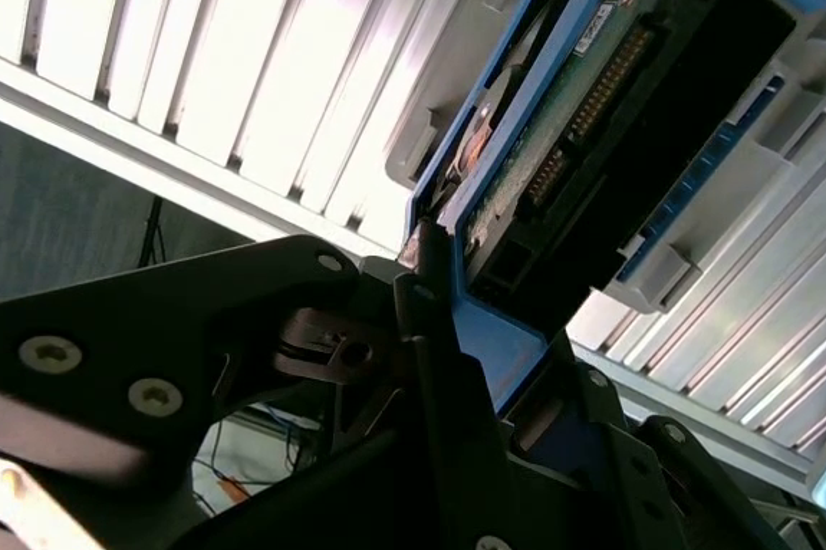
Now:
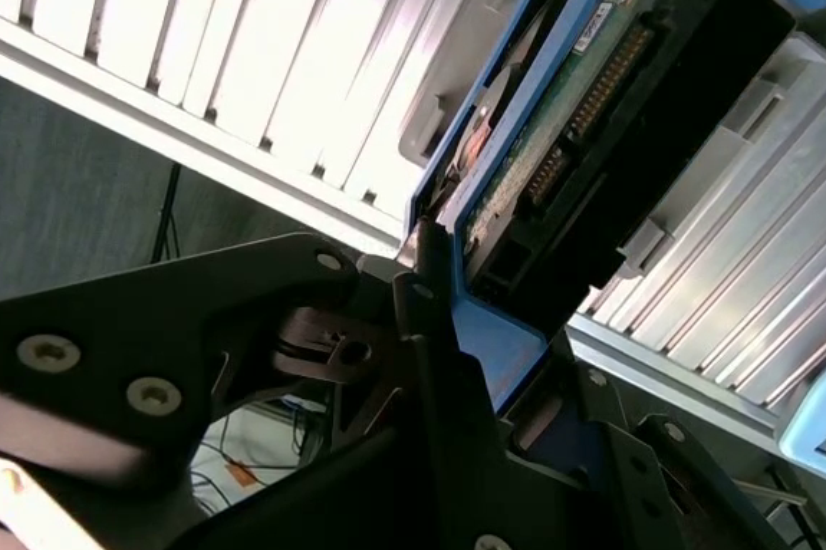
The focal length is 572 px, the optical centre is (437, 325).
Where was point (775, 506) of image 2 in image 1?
[785, 522]
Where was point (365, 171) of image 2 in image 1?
[348, 194]
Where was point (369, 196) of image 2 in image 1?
[354, 221]
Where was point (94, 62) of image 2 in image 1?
[32, 70]
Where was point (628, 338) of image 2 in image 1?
[645, 377]
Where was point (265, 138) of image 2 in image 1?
[233, 156]
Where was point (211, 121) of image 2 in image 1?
[171, 138]
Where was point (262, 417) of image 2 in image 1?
[254, 432]
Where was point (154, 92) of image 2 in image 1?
[103, 105]
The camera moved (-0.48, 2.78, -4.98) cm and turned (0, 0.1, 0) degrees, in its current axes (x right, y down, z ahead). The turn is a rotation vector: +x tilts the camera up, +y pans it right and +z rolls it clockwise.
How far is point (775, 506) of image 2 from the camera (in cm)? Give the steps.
In image 1: (785, 522)
Lens distortion: small
Without the rotation = (785, 522) rotated by (0, -0.1, 0) degrees = (784, 522)
Disparity in y = 522 − 506 = 16 px
Pixels from centre = 522 − 325 = 197 px
Depth = (focal length × move down − pixels from centre × move ahead) ÷ disparity = (572 × 2.78 − 197 × (-4.98)) ÷ 16 = (1590.16 − (-981.06)) ÷ 16 = 2571.22 ÷ 16 = 160.7 cm
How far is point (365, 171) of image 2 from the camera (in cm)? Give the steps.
In image 1: (348, 194)
Lens distortion: small
Without the rotation = (348, 194) rotated by (0, -0.1, 0) degrees = (347, 194)
Disparity in y = 194 − 171 = 23 px
Pixels from centre = 194 − 325 = -131 px
Depth = (focal length × move down − pixels from centre × move ahead) ÷ disparity = (572 × 2.78 − (-131) × (-4.98)) ÷ 23 = (1590.16 − 652.38) ÷ 23 = 937.78 ÷ 23 = 40.8 cm
